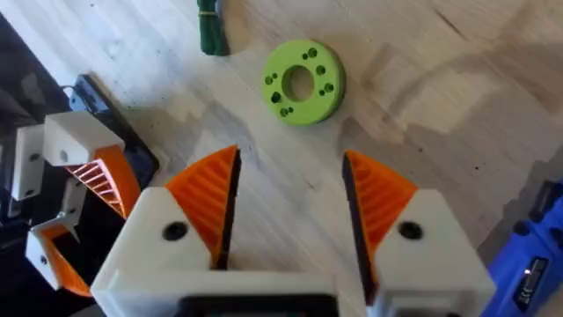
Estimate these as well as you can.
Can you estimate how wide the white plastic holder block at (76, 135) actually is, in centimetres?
Around 5.6 cm

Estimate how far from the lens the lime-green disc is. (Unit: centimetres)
Around 32.5 cm

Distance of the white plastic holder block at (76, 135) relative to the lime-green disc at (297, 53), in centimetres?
Around 20.8 cm

